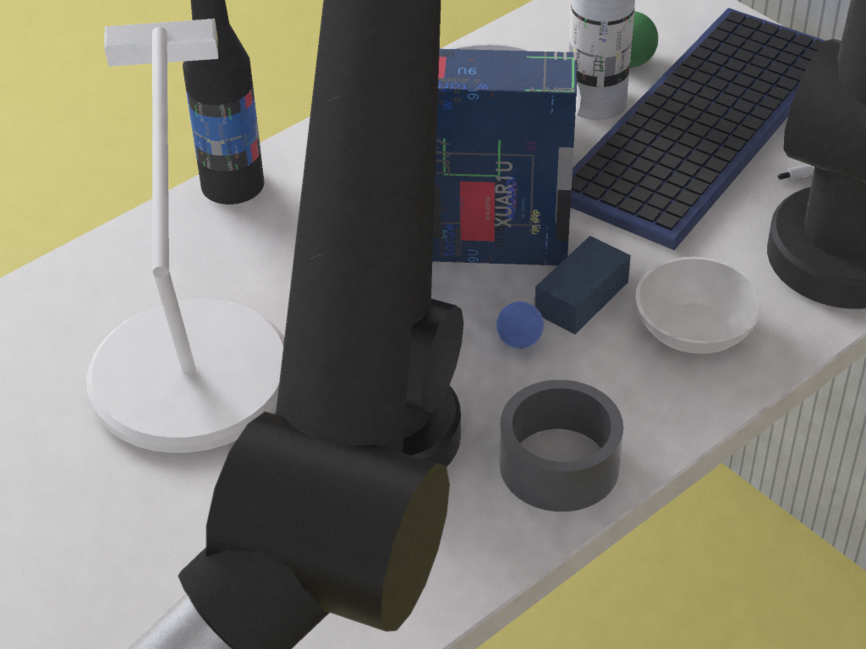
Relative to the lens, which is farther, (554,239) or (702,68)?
(702,68)

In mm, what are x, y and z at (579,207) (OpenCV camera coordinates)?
(135, -108, 1489)

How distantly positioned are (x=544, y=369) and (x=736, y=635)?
2.720ft

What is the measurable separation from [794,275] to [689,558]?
0.811 m

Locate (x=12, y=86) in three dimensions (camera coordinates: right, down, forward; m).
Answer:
(-0.754, -0.427, 2.902)

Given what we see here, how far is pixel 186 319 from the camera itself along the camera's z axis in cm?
137.6

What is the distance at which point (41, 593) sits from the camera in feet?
3.929

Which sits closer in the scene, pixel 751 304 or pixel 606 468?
pixel 606 468

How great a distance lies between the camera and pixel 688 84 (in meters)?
1.603

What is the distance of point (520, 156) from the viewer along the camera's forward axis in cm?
135.8

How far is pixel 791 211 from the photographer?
4.712ft

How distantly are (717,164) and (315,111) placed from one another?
71.9 centimetres

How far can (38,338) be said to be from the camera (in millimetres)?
1389

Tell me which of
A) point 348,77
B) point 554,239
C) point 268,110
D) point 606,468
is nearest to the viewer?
point 348,77

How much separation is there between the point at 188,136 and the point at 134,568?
1669 mm

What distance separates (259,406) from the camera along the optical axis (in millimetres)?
1304

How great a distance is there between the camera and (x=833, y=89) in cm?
129.7
